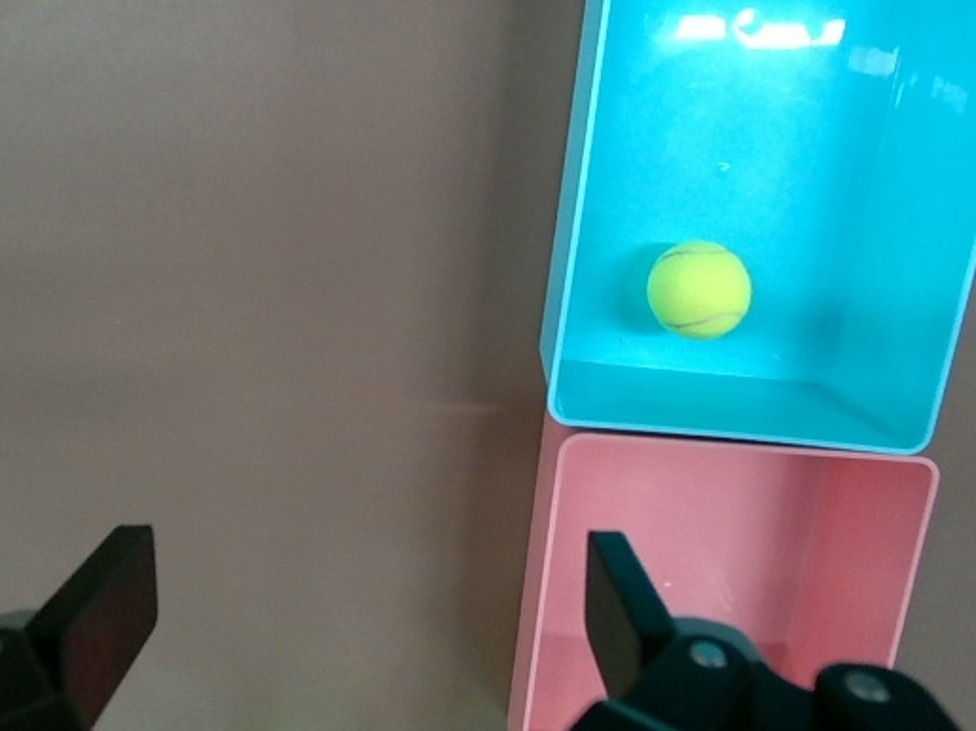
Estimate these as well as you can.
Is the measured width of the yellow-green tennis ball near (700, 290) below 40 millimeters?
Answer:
Nope.
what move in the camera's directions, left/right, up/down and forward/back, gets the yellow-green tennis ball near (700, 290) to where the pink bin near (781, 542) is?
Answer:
Right by 102 millimeters, then down by 200 millimeters, then forward by 98 millimeters.
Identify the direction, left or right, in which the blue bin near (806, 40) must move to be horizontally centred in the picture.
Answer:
Left.
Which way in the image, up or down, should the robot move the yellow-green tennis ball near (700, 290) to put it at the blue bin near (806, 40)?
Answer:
Up.
